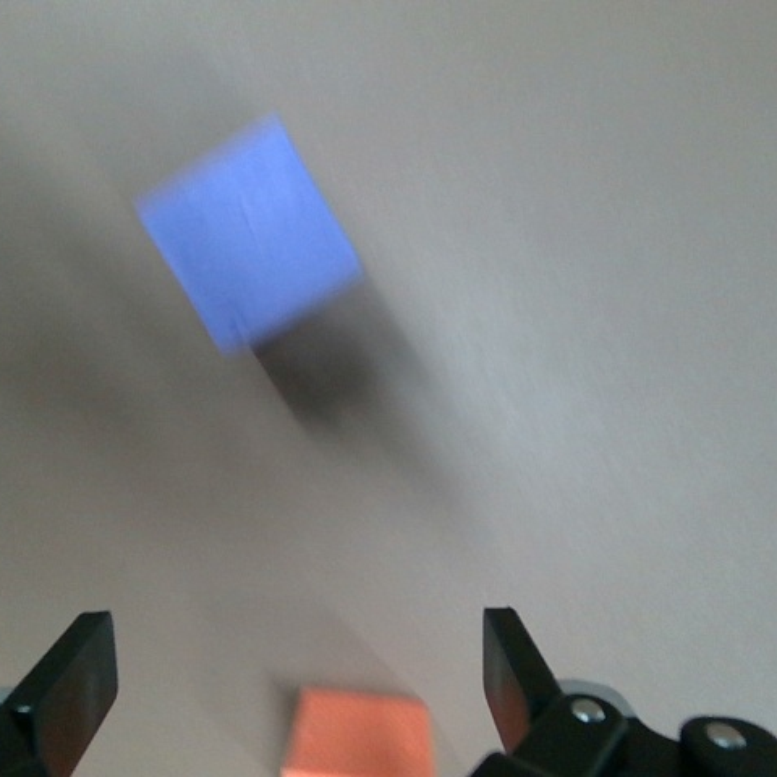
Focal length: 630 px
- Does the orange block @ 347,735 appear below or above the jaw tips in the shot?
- below
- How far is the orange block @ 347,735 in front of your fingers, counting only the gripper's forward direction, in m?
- about 0.094 metres
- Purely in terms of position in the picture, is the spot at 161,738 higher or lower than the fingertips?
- lower
